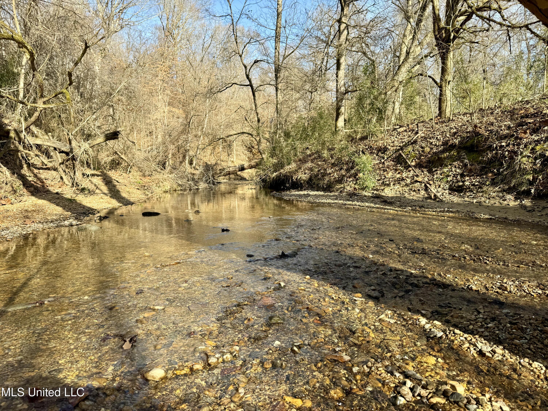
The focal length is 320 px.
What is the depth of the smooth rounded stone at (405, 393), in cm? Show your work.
Opposite edges: (401, 385), (411, 401)
True span: about 12.9 cm
Span in the image = sqrt((411 - 401)^2 + (401 - 385)^2) = 19 px
Depth = focal length * true span / span in the image = 320 * 12.9 / 19 = 217.3 cm
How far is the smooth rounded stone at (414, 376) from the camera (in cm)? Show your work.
Opposite edges: (404, 371), (422, 378)
True span: about 14.8 cm
Span in the image = sqrt((422 - 404)^2 + (378 - 371)^2) = 19 px
Depth = focal length * true span / span in the image = 320 * 14.8 / 19 = 249.3 cm
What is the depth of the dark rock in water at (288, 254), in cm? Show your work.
Opposite edges: (279, 254), (297, 254)
True span: about 30.7 cm
Span in the image = 297 - 279 = 18 px
Depth = focal length * true span / span in the image = 320 * 30.7 / 18 = 545.8 cm
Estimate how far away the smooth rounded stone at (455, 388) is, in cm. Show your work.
Opposite edges: (447, 383), (464, 389)
True span: about 12.7 cm
Span in the image = sqrt((464 - 447)^2 + (389 - 383)^2) = 18 px
Depth = focal length * true span / span in the image = 320 * 12.7 / 18 = 225.8 cm
